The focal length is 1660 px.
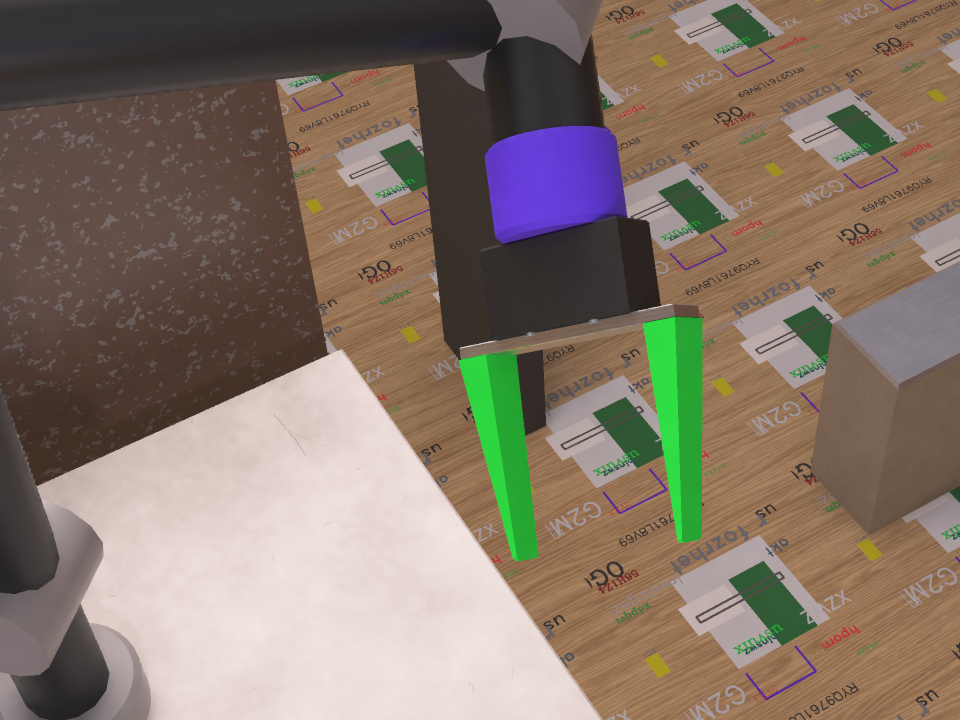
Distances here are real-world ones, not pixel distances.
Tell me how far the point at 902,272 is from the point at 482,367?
1.78 m

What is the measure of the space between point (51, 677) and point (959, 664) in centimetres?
135.4

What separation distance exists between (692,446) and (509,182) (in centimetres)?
14.1

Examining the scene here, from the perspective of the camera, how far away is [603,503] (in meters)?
2.19

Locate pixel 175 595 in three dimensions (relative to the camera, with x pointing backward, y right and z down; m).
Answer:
(-1.065, -0.195, 0.151)

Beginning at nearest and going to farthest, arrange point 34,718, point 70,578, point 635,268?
point 635,268 → point 70,578 → point 34,718

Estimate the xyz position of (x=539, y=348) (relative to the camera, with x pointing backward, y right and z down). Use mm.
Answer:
(-764, 27, -5)

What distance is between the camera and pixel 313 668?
1024 millimetres

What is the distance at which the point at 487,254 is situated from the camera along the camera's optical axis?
0.76 m

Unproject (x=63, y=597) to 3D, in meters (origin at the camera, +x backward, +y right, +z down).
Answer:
(-0.892, -0.223, 0.127)

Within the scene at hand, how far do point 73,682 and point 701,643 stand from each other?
1.21 metres

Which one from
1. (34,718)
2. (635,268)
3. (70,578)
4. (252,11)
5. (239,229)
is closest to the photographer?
(252,11)

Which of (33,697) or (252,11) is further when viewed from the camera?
(33,697)

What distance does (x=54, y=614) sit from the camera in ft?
2.90

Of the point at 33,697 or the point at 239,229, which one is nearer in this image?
the point at 33,697

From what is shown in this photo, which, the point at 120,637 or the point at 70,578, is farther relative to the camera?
the point at 120,637

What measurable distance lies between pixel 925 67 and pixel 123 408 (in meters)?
1.88

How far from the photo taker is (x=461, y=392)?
7.637 ft

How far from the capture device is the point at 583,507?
2185 millimetres

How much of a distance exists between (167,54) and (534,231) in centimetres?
17.6

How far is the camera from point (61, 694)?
95.0 cm

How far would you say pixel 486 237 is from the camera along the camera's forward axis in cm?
203.8

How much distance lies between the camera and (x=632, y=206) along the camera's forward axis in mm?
2555
